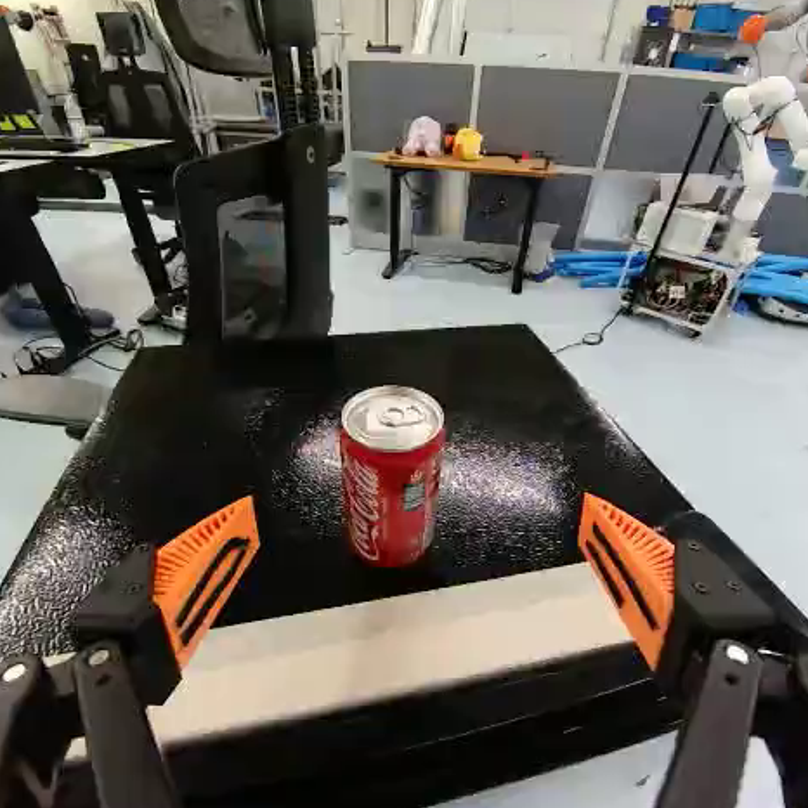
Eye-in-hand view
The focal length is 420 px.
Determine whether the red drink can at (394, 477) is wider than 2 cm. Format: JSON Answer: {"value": true}
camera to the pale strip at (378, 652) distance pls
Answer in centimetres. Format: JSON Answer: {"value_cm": 22.5}
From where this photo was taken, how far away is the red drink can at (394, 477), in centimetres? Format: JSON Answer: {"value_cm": 21.3}
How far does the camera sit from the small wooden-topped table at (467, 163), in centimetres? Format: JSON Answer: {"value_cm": 238.9}
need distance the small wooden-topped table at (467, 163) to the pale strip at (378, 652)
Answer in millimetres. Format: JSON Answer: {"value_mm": 2708}
